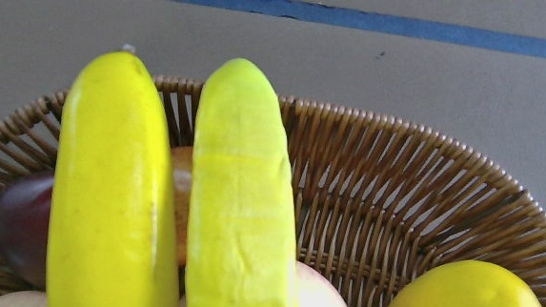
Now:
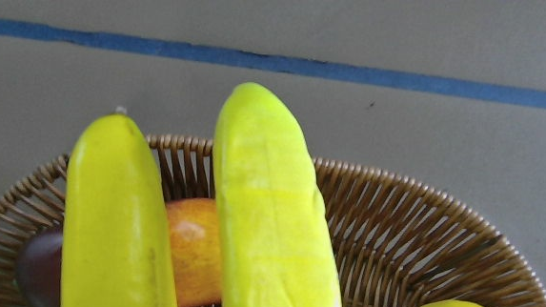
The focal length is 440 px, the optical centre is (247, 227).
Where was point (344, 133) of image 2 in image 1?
[352, 85]
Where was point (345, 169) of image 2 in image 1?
[356, 115]
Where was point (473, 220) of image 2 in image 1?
[494, 174]
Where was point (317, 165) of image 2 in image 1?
[325, 111]
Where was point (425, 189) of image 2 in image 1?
[443, 139]
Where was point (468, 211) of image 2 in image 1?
[489, 163]
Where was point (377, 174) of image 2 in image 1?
[391, 122]
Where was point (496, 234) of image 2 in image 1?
[520, 188]
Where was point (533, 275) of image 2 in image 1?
out of view
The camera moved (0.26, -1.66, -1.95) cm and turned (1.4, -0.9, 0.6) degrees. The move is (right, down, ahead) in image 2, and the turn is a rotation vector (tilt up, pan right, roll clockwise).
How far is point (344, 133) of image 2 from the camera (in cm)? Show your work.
Same point in image 1: (352, 85)
Lens distortion: small
With the camera's turn undone = (352, 85) rotated by (-1.4, 0.9, -0.6) degrees = (357, 95)
Disparity in y = 95 - 133 = -38 px
Pixels from centre = 95 - 227 = -132 px
Depth = (focal length * move down - pixels from centre * move ahead) / disparity = (440 * (-1.66) - (-132) * (-1.95)) / (-38) = (-730.4 - 257.4) / (-38) = -987.8 / (-38) = 26.0 cm
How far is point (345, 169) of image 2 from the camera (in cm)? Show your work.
Same point in image 1: (356, 115)
Lens distortion: small
With the camera's turn undone = (356, 115) rotated by (-1.4, 0.9, -0.6) degrees = (362, 125)
Disparity in y = 125 - 169 = -44 px
Pixels from centre = 125 - 227 = -102 px
Depth = (focal length * move down - pixels from centre * move ahead) / disparity = (440 * (-1.66) - (-102) * (-1.95)) / (-44) = (-730.4 - 198.9) / (-44) = -929.3 / (-44) = 21.1 cm
